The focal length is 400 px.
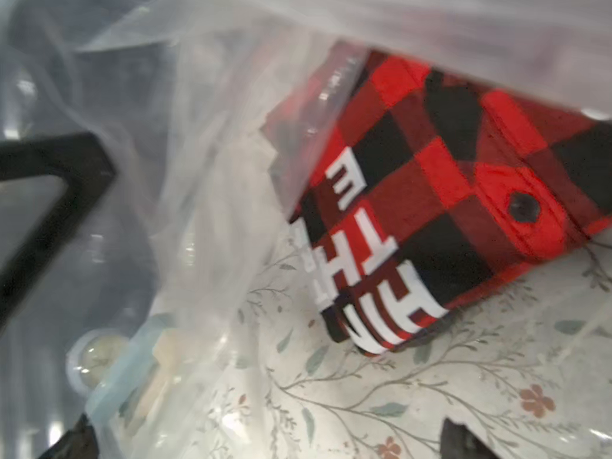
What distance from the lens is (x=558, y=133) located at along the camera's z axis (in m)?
0.18

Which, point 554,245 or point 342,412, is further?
point 342,412

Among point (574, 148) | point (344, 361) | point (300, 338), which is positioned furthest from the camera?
point (300, 338)

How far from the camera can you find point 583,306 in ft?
0.67

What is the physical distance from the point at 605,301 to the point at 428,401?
0.10m

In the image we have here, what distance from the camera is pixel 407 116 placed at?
0.24 metres

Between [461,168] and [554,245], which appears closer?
[554,245]

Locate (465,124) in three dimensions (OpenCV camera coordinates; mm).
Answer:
(81, -50, 211)

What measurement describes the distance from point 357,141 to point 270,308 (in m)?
0.19

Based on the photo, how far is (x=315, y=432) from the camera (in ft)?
0.96

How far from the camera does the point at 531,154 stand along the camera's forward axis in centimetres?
18.8

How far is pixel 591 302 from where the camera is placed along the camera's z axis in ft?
0.66

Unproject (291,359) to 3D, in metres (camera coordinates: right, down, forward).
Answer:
(-0.014, 0.103, 0.338)

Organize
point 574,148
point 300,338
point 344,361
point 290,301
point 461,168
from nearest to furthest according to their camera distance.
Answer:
point 574,148 → point 461,168 → point 344,361 → point 300,338 → point 290,301

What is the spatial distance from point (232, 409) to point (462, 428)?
31.8cm

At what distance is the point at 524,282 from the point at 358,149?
120mm

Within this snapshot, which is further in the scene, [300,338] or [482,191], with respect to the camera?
[300,338]

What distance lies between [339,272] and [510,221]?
0.346 ft

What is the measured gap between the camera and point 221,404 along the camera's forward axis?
0.39 m

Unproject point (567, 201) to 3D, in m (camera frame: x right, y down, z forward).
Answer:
(0.109, -0.011, 0.178)

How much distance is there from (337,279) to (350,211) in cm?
4.2

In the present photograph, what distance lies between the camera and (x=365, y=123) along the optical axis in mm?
265

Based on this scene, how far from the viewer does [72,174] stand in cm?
10.3
